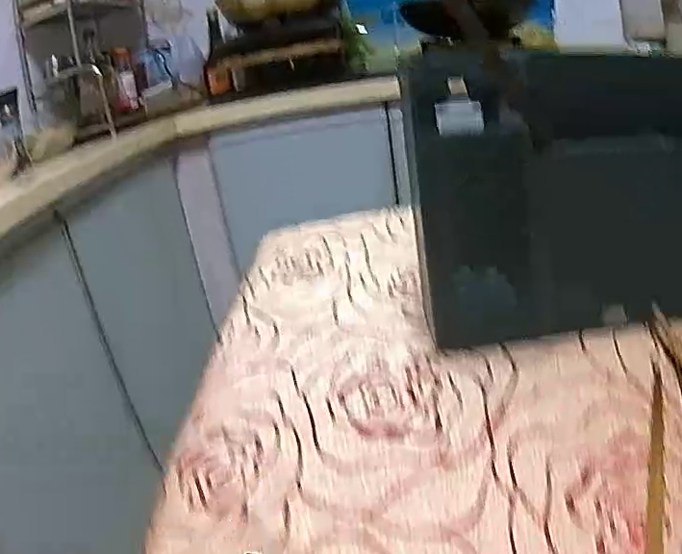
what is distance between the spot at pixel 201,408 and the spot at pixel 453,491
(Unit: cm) The estimated distance from the spot at pixel 453,491 to the spot at pixel 201,408 is 16.2 cm.
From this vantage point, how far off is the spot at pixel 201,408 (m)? The distance between the lens and the spot at pixel 201,408 is 0.328 m.
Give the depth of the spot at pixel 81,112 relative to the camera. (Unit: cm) In camera coordinates, the spot at pixel 81,112 has a depth of 127.2 cm.
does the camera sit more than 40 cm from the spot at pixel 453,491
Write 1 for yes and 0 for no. 0
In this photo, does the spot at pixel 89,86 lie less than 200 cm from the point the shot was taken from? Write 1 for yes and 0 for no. 1
